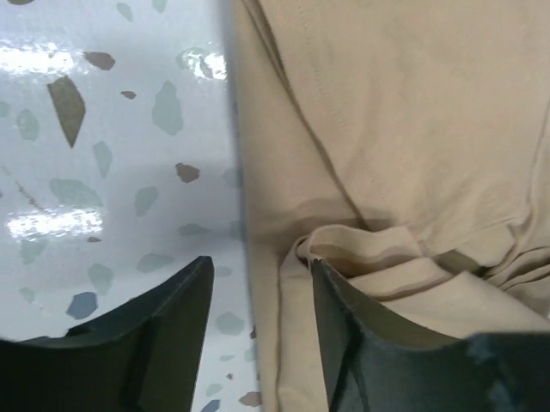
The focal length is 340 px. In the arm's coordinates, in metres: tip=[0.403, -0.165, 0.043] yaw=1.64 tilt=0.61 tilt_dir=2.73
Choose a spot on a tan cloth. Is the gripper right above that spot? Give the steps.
Tan cloth: at (392, 115)
Going straight down, the gripper lands at: (247, 240)
Offset right in the image ~ 0.077 m
Offset up in the image ~ 0.063 m
Image right, in the arm's axes = (cos(yaw), sin(yaw)) = (cos(1.64), sin(1.64)) = (-0.069, 0.998)
Image up, in the arm's axes = (-sin(yaw), cos(yaw)) = (-0.998, -0.069)
Move = offset right * image right + offset up * image up = 0.077 * (-0.069, 0.998) + 0.063 * (-0.998, -0.069) = (-0.068, 0.072) m
Target = tip + move = (0.403, -0.165) + (-0.068, 0.072) = (0.335, -0.093) m
Distance to move = sqrt((-0.068)**2 + 0.072**2) = 0.099 m
Lined up (within 0.02 m)? 0.099 >= 0.02, so no
